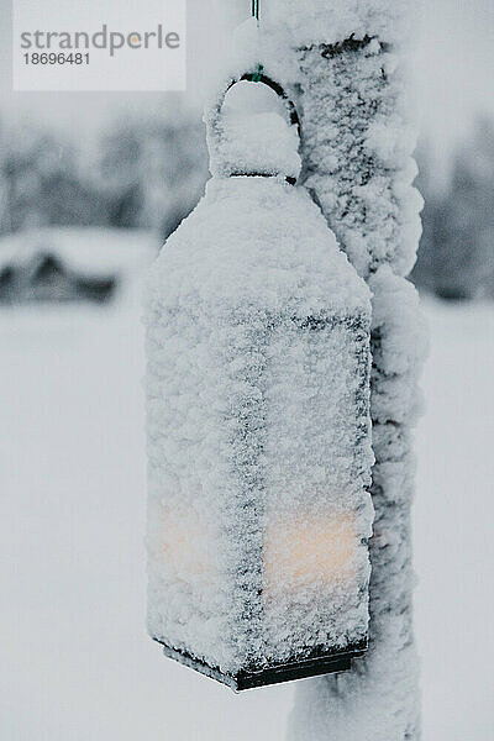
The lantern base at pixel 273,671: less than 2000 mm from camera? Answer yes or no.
Yes

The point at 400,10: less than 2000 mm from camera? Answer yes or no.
Yes

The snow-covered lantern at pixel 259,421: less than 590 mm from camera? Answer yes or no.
No

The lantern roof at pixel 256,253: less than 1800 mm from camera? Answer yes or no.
Yes

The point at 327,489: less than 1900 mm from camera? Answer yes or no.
Yes

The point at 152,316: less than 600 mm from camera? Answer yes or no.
No

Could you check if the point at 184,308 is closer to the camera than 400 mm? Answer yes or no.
No

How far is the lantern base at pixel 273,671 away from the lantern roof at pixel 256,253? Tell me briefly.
Somewhere around 269 mm.

